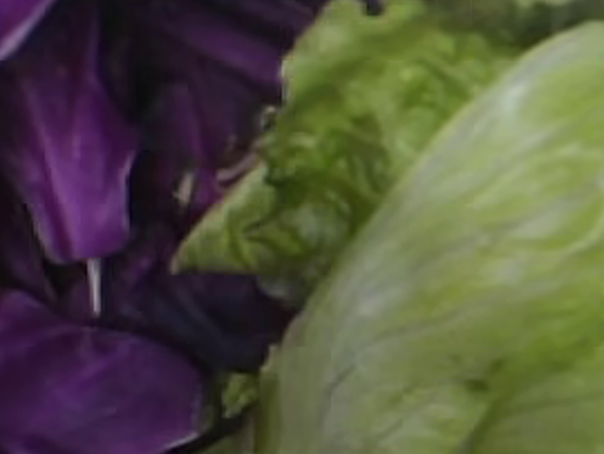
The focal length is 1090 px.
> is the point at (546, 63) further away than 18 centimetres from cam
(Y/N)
N
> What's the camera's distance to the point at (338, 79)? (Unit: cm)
That's 15.6 centimetres.
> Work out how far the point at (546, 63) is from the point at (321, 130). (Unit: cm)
The distance is about 3.6 centimetres.
